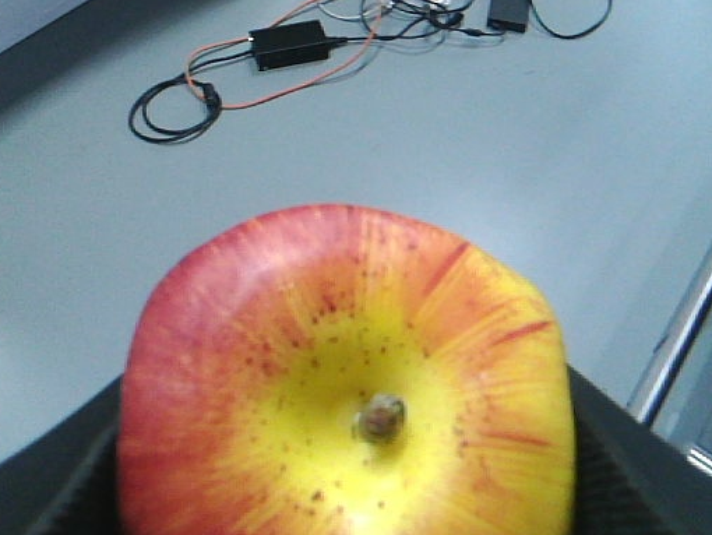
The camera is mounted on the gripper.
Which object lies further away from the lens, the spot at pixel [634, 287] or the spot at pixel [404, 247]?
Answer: the spot at pixel [634, 287]
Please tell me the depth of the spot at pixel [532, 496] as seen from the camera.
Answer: 8.3 cm
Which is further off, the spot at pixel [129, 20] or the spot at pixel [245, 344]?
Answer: the spot at pixel [129, 20]
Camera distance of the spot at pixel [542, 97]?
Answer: 159.2 cm
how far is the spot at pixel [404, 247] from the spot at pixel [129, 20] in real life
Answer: 177.4 cm
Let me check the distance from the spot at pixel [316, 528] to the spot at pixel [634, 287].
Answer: 134.6 cm
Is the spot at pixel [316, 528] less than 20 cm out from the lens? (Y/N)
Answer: Y
